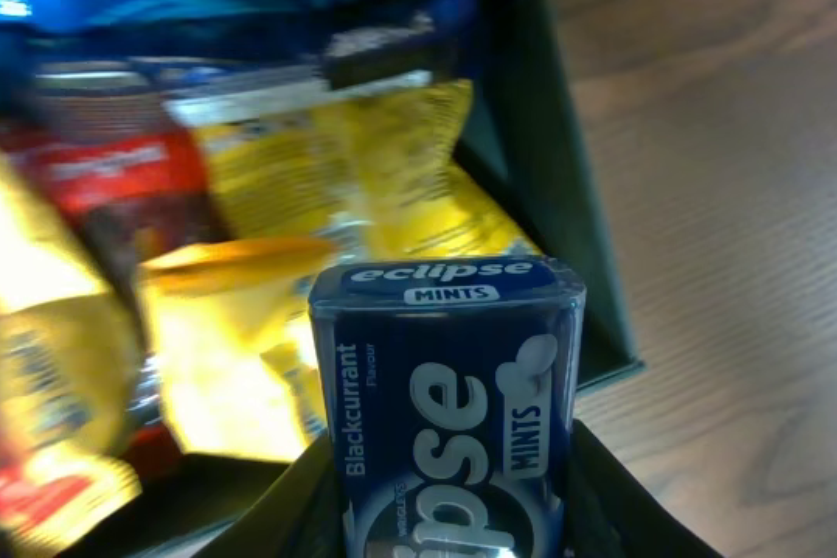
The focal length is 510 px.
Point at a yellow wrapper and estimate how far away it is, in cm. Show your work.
Location: (225, 291)
Endpoints: (238, 241), (238, 457)
Apparent size = 457 - 241 = 216 px
Real size ≈ 6.0 cm
Depth = focal length * real size / apparent size = 510 * 6.0 / 216 = 14.2 cm
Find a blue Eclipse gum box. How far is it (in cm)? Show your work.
Location: (446, 334)
Endpoints: (326, 407), (572, 407)
Apparent size = 572 - 326 = 246 px
Real size ≈ 3.5 cm
Depth = focal length * real size / apparent size = 510 * 3.5 / 246 = 7.3 cm
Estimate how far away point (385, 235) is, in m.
0.158
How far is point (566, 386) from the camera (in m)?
0.072
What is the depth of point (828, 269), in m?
0.258
